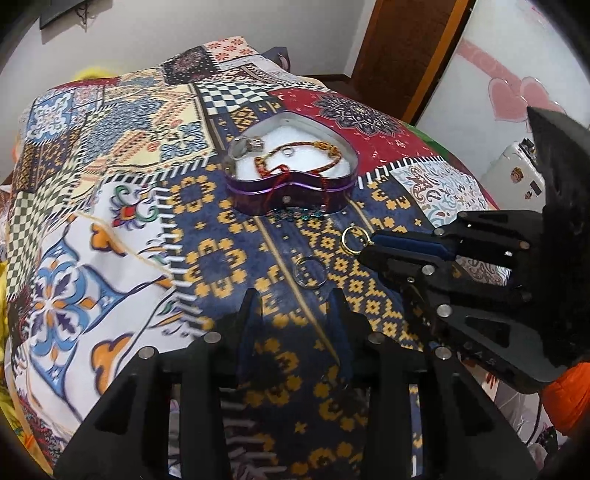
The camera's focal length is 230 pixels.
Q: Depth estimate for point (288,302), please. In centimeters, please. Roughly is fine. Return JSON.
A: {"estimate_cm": 13}
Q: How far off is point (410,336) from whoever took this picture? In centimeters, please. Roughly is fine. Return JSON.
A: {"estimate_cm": 12}
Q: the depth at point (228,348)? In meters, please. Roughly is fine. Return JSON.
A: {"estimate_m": 0.07}
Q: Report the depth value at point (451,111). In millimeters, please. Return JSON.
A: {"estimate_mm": 761}
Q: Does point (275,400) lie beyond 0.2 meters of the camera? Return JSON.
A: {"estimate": false}
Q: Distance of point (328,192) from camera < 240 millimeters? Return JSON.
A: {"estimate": true}
